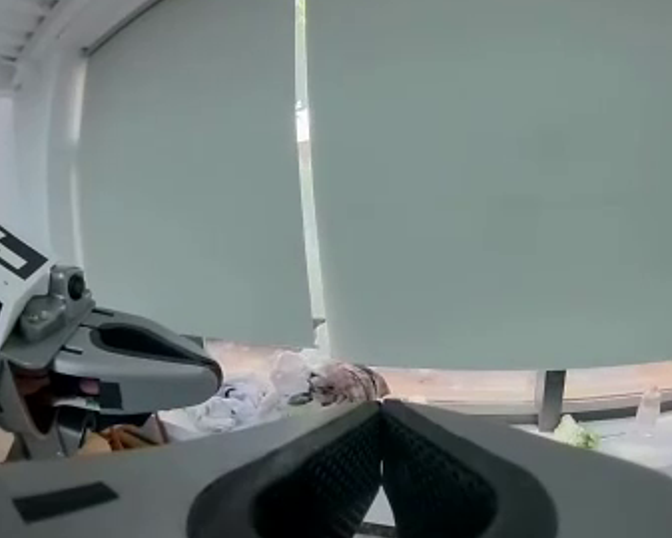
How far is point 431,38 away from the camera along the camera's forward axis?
0.81 meters

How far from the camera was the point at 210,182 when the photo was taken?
4.082ft

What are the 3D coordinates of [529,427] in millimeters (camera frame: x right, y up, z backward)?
(717, -624, -942)

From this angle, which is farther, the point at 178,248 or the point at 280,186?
the point at 178,248

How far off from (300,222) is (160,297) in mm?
933

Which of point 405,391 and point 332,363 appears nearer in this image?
point 332,363

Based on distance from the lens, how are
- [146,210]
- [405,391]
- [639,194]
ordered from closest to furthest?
[639,194] < [405,391] < [146,210]

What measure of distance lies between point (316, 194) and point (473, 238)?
1.848ft

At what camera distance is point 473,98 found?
0.80 metres

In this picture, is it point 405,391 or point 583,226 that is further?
point 405,391

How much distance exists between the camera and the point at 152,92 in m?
1.34

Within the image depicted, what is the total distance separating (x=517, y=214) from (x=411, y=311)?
0.47 metres

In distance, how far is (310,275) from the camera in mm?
1124

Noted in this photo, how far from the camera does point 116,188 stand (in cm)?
155.0

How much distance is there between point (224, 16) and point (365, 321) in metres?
1.48

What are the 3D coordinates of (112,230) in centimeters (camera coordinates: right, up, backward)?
(-132.6, 21.1, -161.3)

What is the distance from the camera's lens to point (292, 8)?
0.98 m

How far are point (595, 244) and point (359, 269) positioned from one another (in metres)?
0.78

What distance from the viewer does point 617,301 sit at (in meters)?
0.71

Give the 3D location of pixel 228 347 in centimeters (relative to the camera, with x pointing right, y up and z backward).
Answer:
(-60.4, -43.8, -165.5)

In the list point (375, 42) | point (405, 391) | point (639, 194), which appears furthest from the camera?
point (405, 391)

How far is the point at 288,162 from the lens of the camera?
1.08 m

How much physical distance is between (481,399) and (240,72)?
1704 millimetres
